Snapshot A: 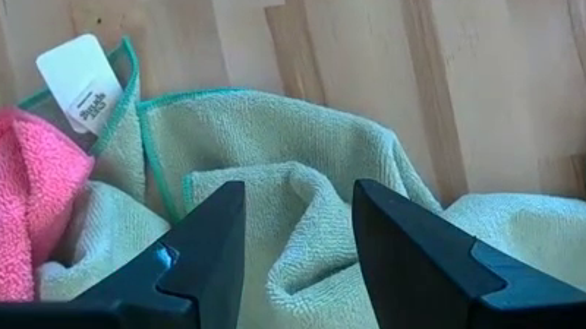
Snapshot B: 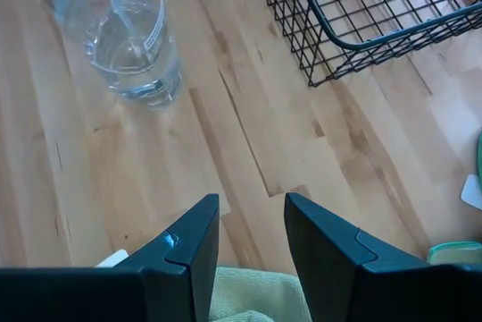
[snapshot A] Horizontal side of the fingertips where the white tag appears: left
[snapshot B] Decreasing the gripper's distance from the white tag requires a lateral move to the right.
